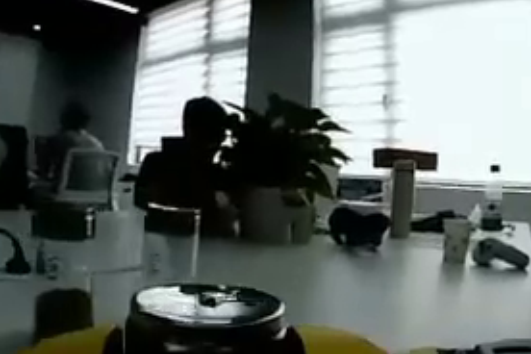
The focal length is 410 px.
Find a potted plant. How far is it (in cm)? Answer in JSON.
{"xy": [278, 154], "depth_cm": 97.9}
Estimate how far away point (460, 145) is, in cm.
201.4
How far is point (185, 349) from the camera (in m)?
0.09
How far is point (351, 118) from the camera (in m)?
2.57
